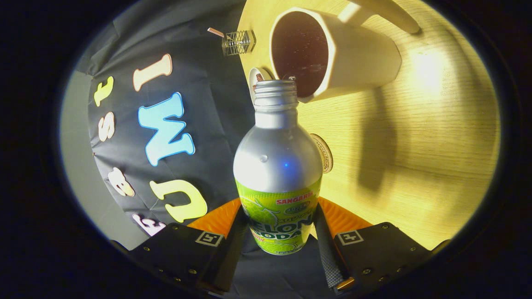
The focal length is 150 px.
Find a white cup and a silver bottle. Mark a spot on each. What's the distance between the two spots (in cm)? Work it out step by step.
White cup: pixel (355, 59), depth: about 8.8 cm
Silver bottle: pixel (276, 151), depth: about 8.6 cm
Offset across the image: about 9.6 cm
Depth offset = 8.8 - 8.6 = 0.2 cm
Straight-line distance = sqrt(offset across the image^2 + depth offset^2) = sqrt(9.6^2 + 0.2^2) = 9.6 cm
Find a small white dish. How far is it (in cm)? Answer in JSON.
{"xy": [256, 77], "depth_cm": 44.6}
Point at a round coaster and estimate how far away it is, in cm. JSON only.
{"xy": [325, 152], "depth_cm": 32.1}
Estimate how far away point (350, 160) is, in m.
0.260
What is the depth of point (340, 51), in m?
0.079
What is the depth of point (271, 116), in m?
0.089
